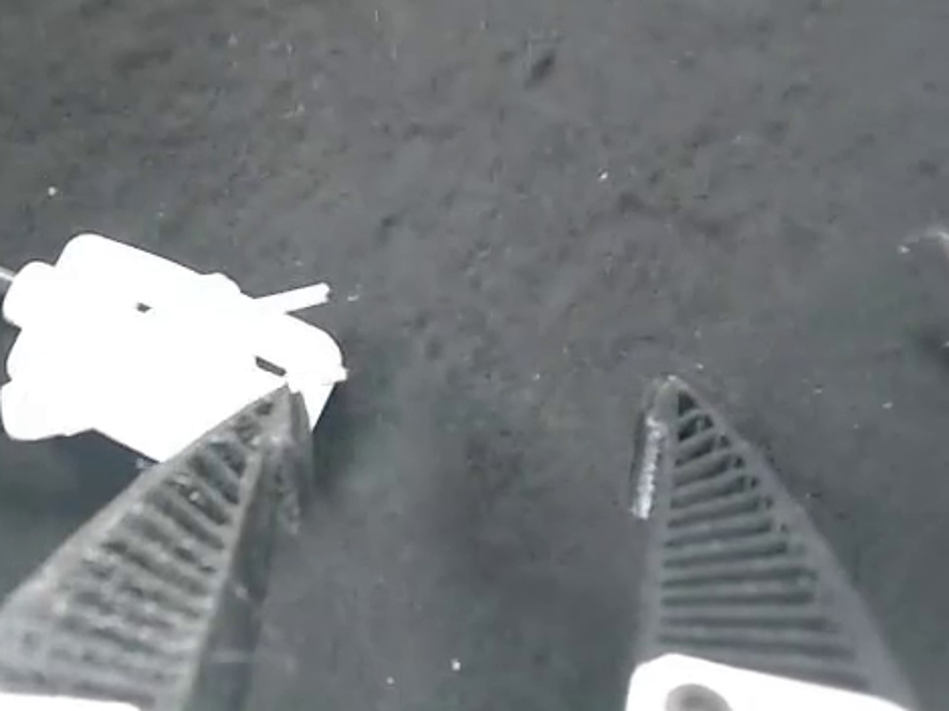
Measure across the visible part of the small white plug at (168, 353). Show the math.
Actual span ≈ 5.6 cm
Edge pixels: (19, 332), (345, 379)
Apparent span = √((345 - 19)² + (379 - 332)²) = 329 px
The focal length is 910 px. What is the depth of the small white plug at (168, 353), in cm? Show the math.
Distance = focal length · actual span / apparent span = 910 · 5.6 / 329 = 15.5 cm
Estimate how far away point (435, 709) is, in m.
0.156
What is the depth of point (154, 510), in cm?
10.0
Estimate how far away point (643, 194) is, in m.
0.175
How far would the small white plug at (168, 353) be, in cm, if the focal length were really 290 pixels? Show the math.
Distance = focal length · actual span / apparent span = 290 · 5.6 / 329 = 4.9 cm
